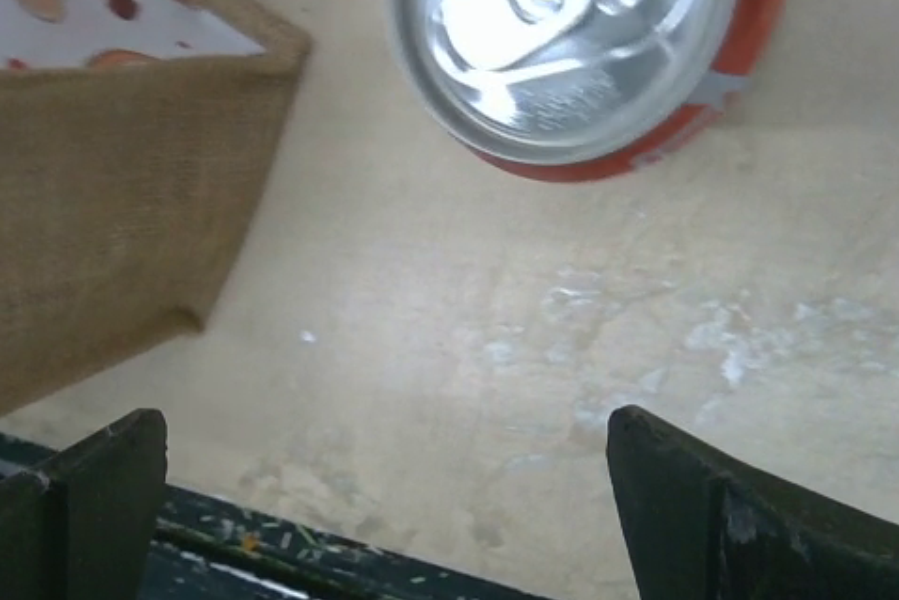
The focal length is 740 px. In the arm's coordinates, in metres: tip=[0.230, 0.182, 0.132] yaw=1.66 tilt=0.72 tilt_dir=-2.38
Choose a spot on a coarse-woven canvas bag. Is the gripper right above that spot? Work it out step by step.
Coarse-woven canvas bag: pixel (0, 234)
Where the gripper would land: (558, 282)
Gap right in the image: about -0.125 m
Gap up in the image: about 0.026 m
Image right, in the arm's axes = (cos(yaw), sin(yaw)) = (cos(1.66), sin(1.66)) = (-0.089, 0.996)
Image up, in the arm's axes = (-sin(yaw), cos(yaw)) = (-0.996, -0.089)
Move = gap right * image right + gap up * image up = -0.125 * (-0.089, 0.996) + 0.026 * (-0.996, -0.089) = (-0.015, -0.127) m
New position = tip + move = (0.230, 0.182) + (-0.015, -0.127) = (0.215, 0.055) m
Length of the move = sqrt((-0.015)^2 + (-0.127)^2) = 0.128 m
Lined up (within 0.02 m)? 0.128 >= 0.02, so no
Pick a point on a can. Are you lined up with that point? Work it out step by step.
Can: pixel (582, 23)
Where the gripper would land: (558, 282)
Gap right in the image: about 0.034 m
Gap up in the image: about 0.073 m
Image right, in the arm's axes = (cos(yaw), sin(yaw)) = (cos(1.66), sin(1.66)) = (-0.089, 0.996)
Image up, in the arm's axes = (-sin(yaw), cos(yaw)) = (-0.996, -0.089)
Move = gap right * image right + gap up * image up = 0.034 * (-0.089, 0.996) + 0.073 * (-0.996, -0.089) = (-0.076, 0.027) m
New position = tip + move = (0.230, 0.182) + (-0.076, 0.027) = (0.154, 0.209) m
Length of the move = sqrt((-0.076)^2 + 0.027^2) = 0.081 m
Lined up (within 0.02 m)? 0.081 >= 0.02, so no
